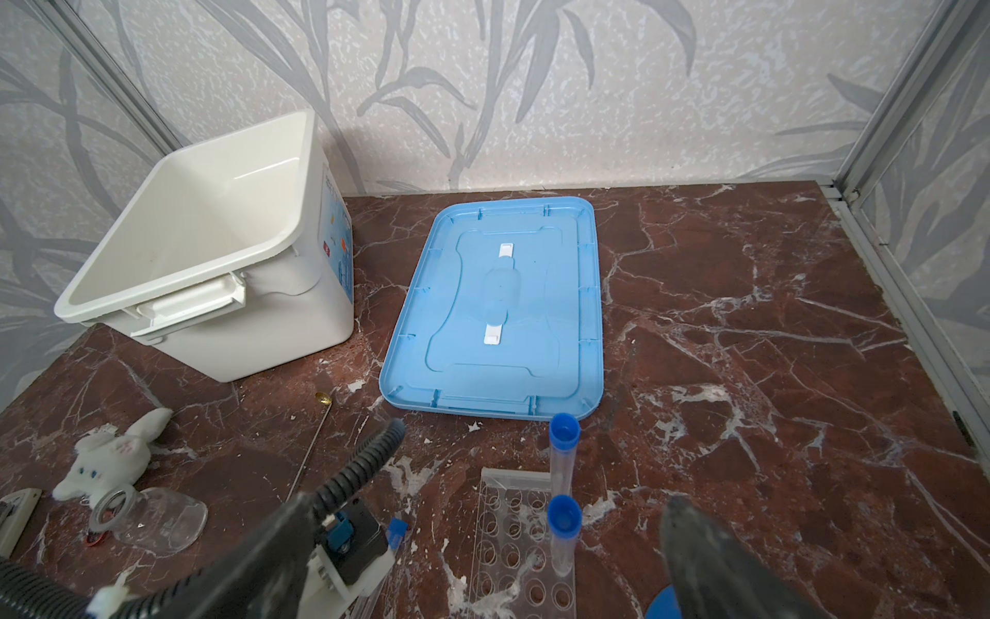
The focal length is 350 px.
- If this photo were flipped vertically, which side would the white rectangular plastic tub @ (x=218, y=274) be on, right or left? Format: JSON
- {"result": "left"}
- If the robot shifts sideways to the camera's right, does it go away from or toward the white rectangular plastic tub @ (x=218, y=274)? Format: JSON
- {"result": "away from"}
